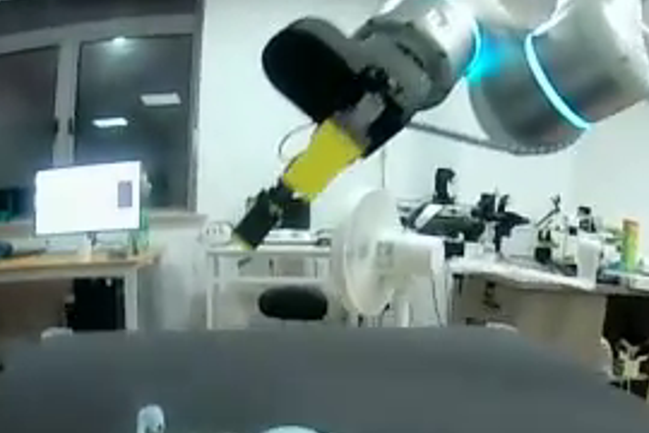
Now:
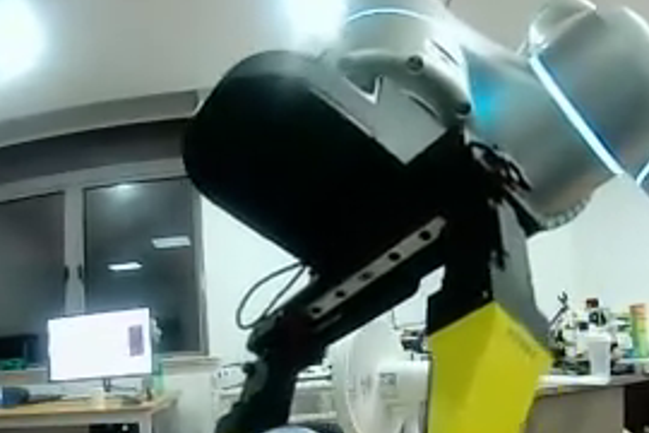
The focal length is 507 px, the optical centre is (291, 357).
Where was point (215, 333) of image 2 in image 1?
[204, 190]
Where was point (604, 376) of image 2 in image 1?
[590, 282]
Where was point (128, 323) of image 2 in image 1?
[118, 177]
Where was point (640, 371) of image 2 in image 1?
[625, 285]
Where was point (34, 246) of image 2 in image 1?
[24, 101]
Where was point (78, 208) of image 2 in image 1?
[72, 61]
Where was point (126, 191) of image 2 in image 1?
[123, 46]
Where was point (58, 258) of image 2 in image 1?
[49, 112]
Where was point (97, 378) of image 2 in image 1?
[83, 232]
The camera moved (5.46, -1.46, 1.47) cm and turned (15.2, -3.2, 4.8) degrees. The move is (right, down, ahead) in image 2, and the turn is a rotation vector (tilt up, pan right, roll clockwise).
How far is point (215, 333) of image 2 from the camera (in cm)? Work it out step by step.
Same point in image 1: (204, 190)
Lens distortion: too large to triangulate
Estimated depth ≈ 274.5 cm
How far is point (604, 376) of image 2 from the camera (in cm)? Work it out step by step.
Same point in image 1: (590, 282)
Lens distortion: too large to triangulate
Estimated depth ≈ 145.1 cm
